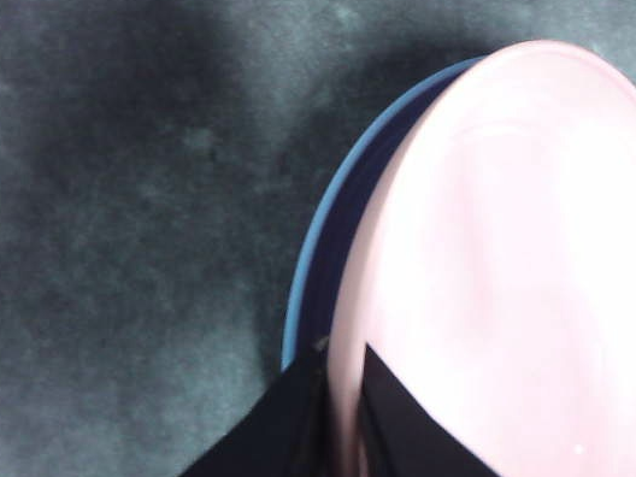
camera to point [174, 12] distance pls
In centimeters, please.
It's about 15.8 centimeters away.
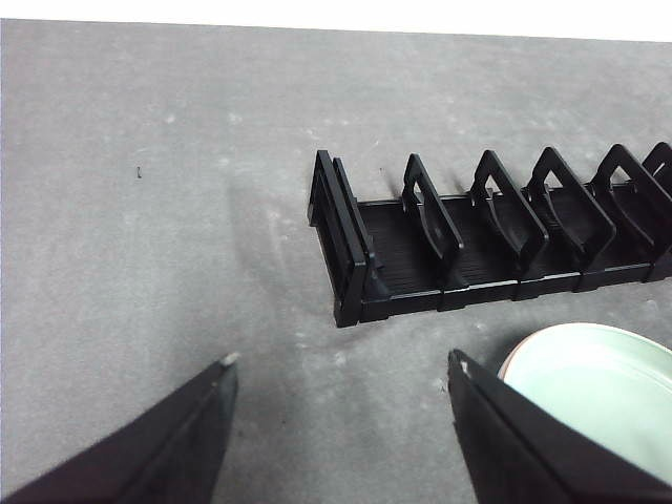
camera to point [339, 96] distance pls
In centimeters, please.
It's about 56.6 centimeters away.
